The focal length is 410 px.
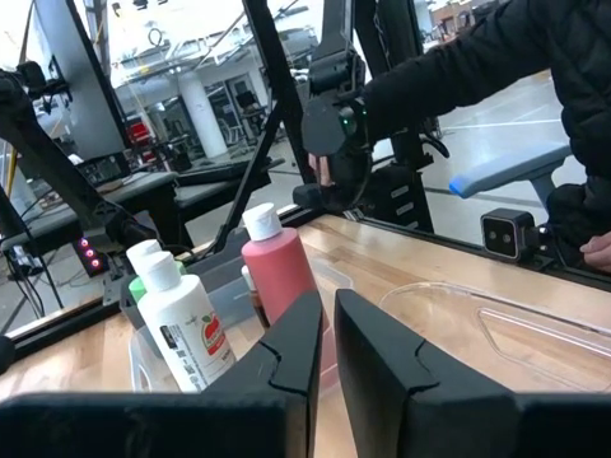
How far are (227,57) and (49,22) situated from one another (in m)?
2.823

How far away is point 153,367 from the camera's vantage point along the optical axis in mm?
377

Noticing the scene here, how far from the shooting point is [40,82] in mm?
1102

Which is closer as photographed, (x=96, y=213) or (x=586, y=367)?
(x=586, y=367)

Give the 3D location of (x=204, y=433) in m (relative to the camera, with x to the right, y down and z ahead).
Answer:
(-0.009, 0.018, 0.035)

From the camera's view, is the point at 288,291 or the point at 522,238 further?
the point at 522,238

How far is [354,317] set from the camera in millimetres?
87

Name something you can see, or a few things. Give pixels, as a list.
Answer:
- dark jacket (567, 89)

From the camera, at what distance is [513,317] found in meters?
0.376

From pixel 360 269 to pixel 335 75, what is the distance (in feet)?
0.831

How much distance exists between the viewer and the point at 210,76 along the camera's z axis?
3606mm

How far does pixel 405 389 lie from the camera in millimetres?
60

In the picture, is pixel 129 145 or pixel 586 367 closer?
pixel 586 367

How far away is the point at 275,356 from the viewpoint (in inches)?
2.66

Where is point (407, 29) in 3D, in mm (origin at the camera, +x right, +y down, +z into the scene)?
(209, -409, 853)

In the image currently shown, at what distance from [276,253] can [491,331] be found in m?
0.207

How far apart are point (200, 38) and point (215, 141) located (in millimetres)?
944

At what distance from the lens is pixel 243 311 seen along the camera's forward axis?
0.523 m
